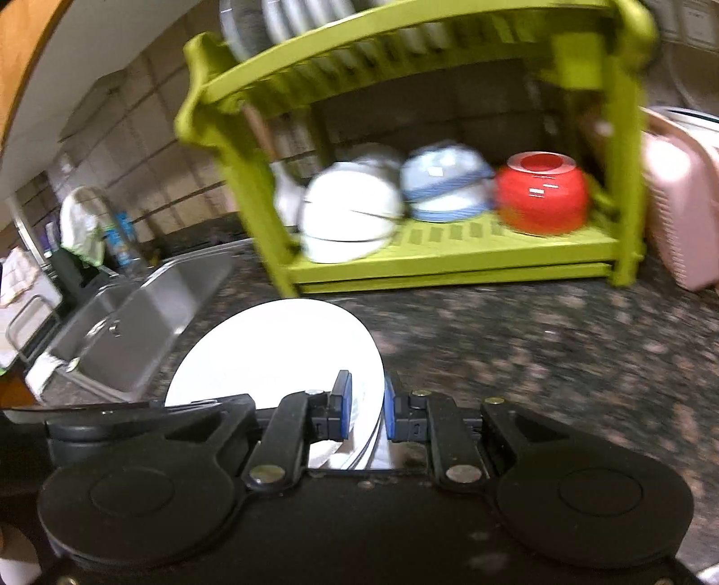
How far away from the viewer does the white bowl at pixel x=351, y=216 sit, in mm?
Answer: 359
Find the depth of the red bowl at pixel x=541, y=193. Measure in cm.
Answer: 29
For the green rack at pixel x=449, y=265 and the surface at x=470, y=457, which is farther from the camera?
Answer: green rack at pixel x=449, y=265
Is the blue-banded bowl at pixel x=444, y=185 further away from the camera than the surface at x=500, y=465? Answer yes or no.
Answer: Yes.
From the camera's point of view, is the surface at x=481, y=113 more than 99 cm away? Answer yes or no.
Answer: No.
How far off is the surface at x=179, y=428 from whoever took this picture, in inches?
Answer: 3
